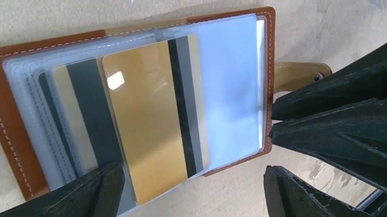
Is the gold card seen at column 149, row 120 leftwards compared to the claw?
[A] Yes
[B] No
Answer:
[A] Yes
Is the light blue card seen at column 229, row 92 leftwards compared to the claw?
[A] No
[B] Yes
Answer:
[A] No
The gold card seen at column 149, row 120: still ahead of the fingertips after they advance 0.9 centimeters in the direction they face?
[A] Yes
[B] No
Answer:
[A] Yes
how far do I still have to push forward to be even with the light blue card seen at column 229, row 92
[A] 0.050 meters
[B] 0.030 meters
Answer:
[A] 0.050 meters
